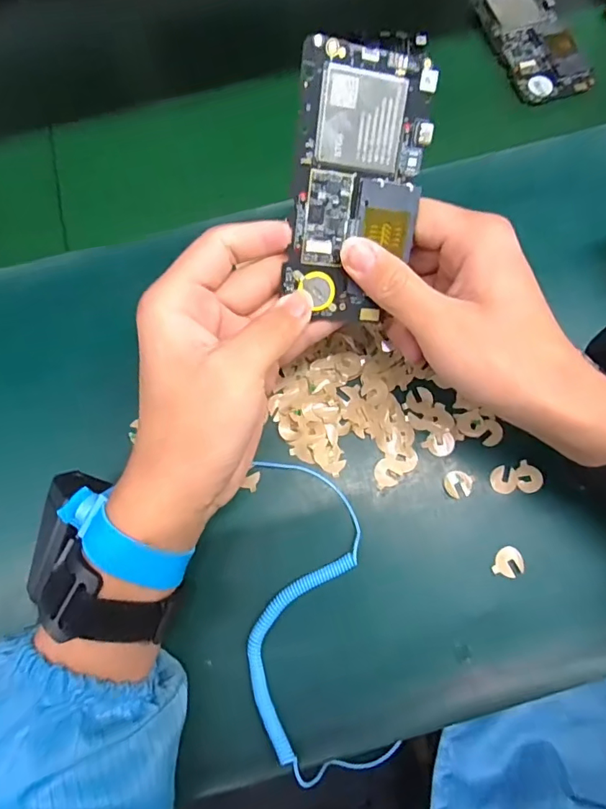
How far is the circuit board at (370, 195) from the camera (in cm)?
24.2
